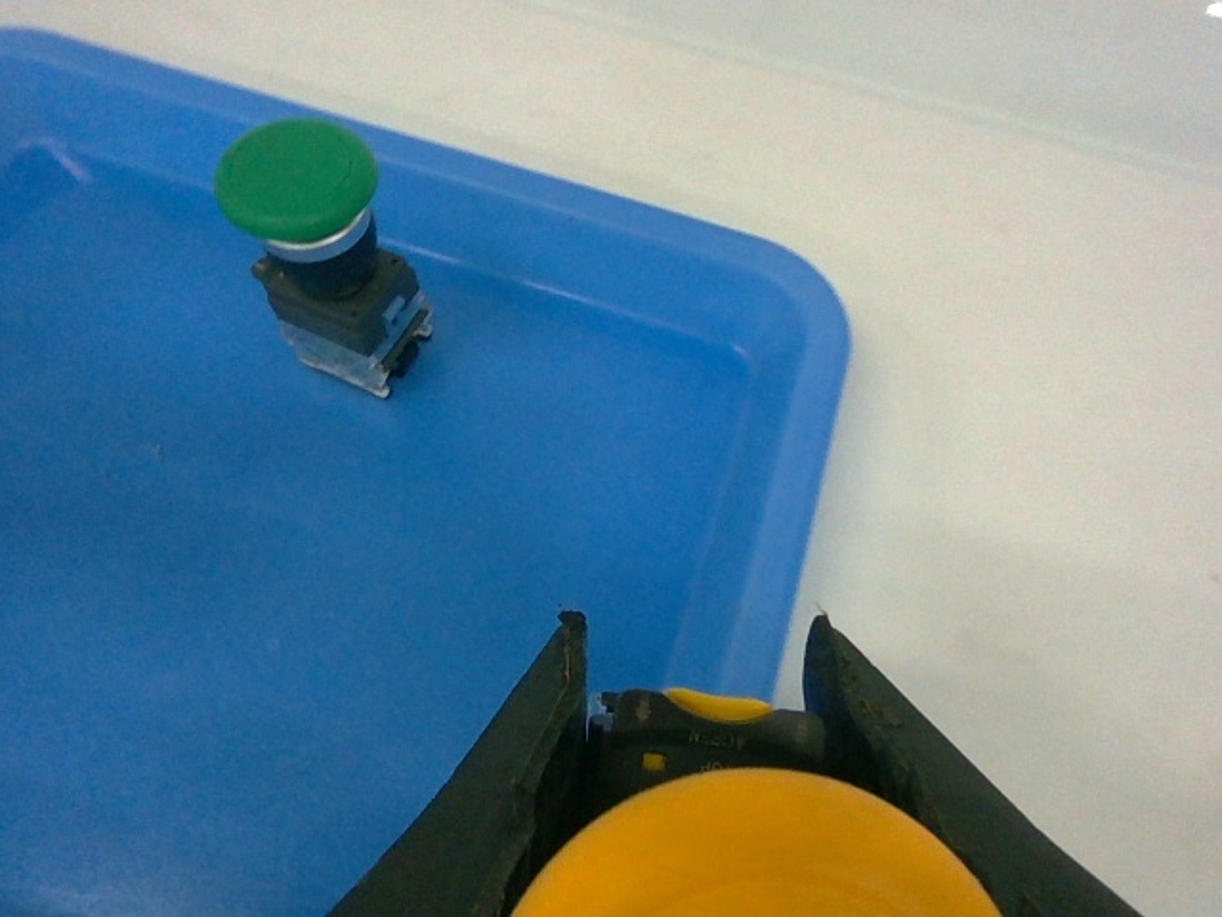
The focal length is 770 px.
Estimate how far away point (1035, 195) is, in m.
0.317
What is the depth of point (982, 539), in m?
0.240
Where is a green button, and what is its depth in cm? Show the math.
Position in the image: (294, 180)
Edges: (216, 180), (377, 180)
Size in the image = 377 − 216 = 161 px
Actual size ≈ 3.8 cm
Distance from the camera = focal length × actual size ÷ size in the image = 770 × 3.8 ÷ 161 = 18.2 cm
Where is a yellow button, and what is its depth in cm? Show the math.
Position in the image: (718, 707)
Edges: (671, 700), (768, 714)
Size in the image = √((768 − 671)² + (714 − 700)²) = 98 px
Actual size ≈ 1.1 cm
Distance from the camera = focal length × actual size ÷ size in the image = 770 × 1.1 ÷ 98 = 8.6 cm
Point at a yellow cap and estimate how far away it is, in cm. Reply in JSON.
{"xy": [749, 841], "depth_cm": 6.2}
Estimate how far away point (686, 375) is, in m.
0.258
